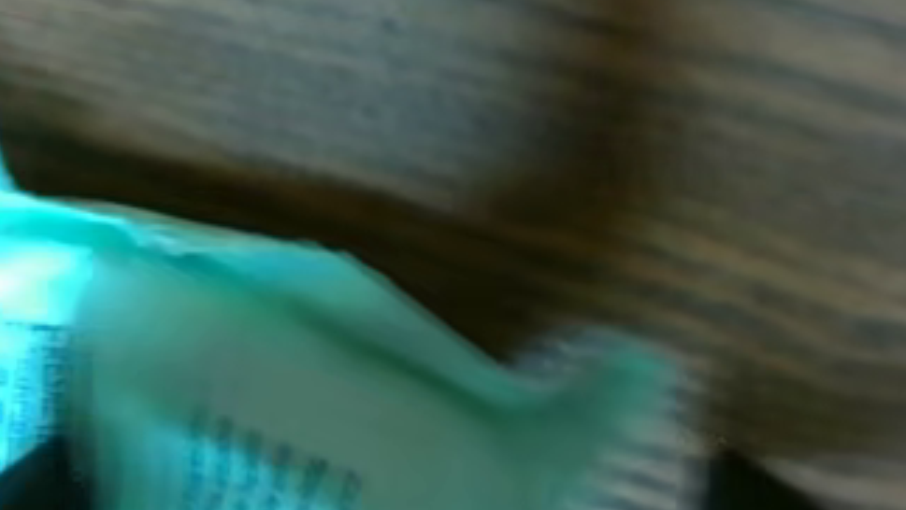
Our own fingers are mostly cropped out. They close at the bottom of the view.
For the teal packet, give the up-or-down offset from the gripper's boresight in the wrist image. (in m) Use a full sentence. The vertical component of the teal packet's offset from the gripper axis, in the wrist image, is 0.008 meters up.
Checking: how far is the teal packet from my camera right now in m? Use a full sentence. The z-distance from the camera to the teal packet is 0.087 meters.
